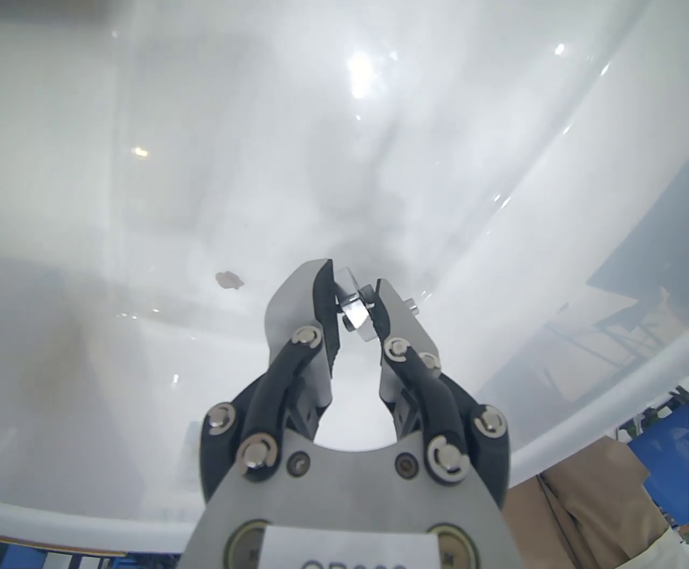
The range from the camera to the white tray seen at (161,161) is 10 cm.
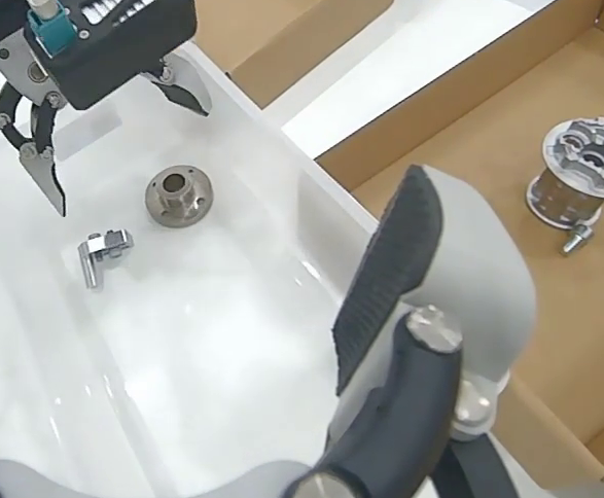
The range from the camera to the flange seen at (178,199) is 37 cm.
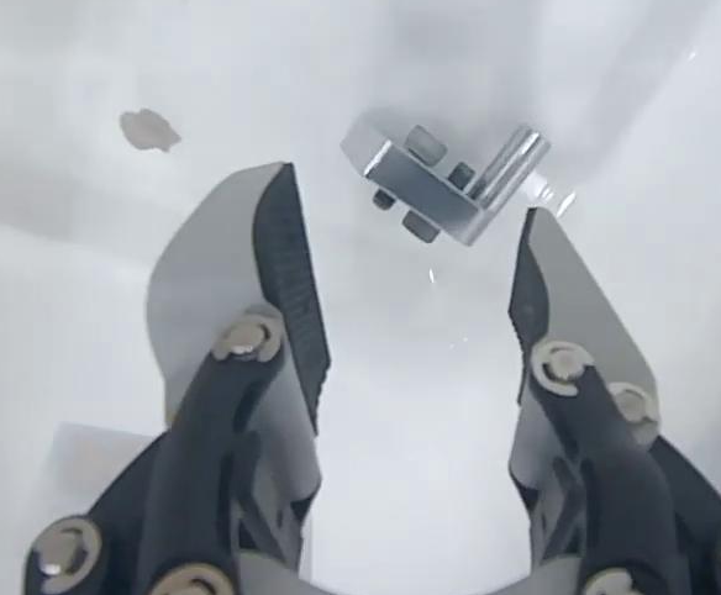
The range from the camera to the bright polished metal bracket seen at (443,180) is 14 cm.
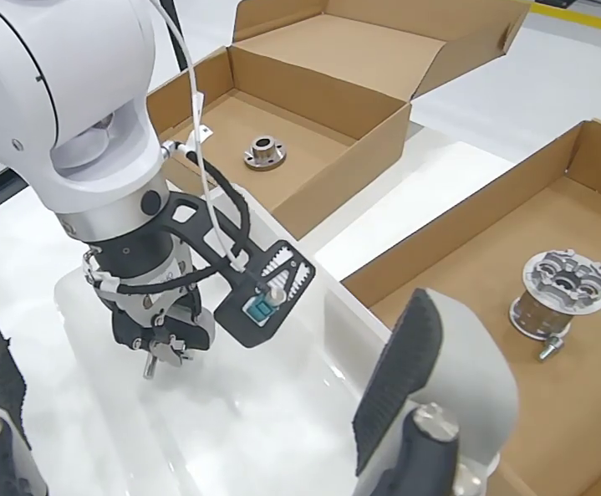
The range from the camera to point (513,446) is 31 cm.
